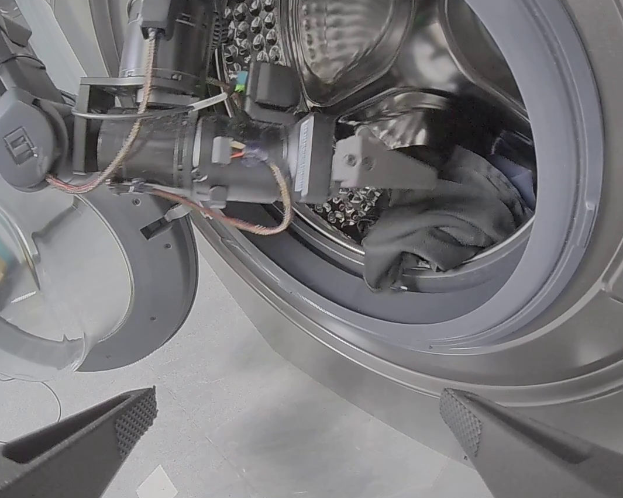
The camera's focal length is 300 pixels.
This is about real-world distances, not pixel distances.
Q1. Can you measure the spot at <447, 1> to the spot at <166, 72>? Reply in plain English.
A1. Straight-line distance, the spot at <447, 1> to the spot at <166, 72>: 30.8 cm.

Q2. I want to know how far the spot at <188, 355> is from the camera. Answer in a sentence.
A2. The camera sees the spot at <188, 355> at a depth of 73.4 cm.

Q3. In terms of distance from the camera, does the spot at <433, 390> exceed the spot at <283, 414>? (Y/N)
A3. N.

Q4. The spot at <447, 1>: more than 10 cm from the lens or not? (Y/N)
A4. Y.

